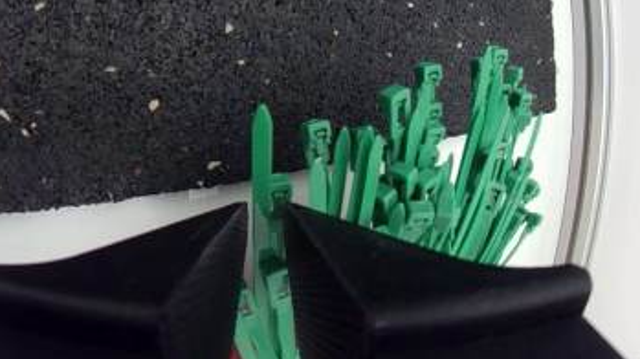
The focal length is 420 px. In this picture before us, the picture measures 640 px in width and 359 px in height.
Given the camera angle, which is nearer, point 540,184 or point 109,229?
point 109,229

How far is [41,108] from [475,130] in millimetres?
165

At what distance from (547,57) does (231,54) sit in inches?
10.96

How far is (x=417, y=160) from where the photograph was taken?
0.414ft

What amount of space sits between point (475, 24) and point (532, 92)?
9.4 cm

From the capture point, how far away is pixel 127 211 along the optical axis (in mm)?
171

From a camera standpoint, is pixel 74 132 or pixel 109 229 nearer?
pixel 74 132

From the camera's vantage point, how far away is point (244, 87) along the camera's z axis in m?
0.18

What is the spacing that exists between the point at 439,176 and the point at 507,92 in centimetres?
5.3

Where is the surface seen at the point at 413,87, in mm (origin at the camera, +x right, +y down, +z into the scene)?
(54, -52, 232)

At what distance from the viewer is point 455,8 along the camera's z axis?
239mm

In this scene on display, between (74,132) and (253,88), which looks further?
(253,88)

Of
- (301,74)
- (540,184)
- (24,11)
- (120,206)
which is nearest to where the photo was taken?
(24,11)

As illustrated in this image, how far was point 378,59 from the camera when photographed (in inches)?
8.47

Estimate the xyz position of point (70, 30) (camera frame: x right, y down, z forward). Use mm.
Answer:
(-97, -56, 134)

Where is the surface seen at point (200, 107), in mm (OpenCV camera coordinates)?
(-51, -30, 171)

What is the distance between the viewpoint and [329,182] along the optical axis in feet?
0.42

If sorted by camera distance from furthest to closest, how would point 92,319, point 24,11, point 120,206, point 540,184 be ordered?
point 540,184 → point 120,206 → point 24,11 → point 92,319

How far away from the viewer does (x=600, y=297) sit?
42.9cm

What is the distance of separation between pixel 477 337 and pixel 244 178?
0.16 meters

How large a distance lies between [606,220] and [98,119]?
51.6 centimetres

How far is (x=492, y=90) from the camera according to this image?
0.14m

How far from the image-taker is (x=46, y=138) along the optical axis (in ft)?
0.46
